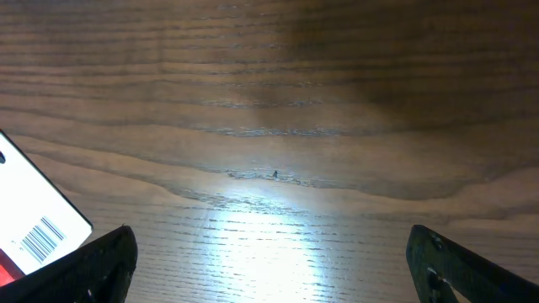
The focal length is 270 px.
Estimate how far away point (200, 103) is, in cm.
16.4
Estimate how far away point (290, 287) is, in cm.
17.2
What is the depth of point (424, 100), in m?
0.138
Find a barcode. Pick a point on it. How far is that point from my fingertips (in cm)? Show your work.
Where the fingertips would meet: at (266, 250), depth ~ 9.5 cm
Barcode: at (44, 238), depth ~ 20.0 cm
Ahead = object depth - fingertip depth = 20.0 - 9.5 = 10.5 cm
Right of the fingertips ~ -16.5 cm
Down from the fingertips ~ 3.1 cm
Total distance = sqrt(ahead**2 + right**2 + down**2) = sqrt(10.5**2 + (-16.5)**2 + 3.1**2) = 19.8 cm
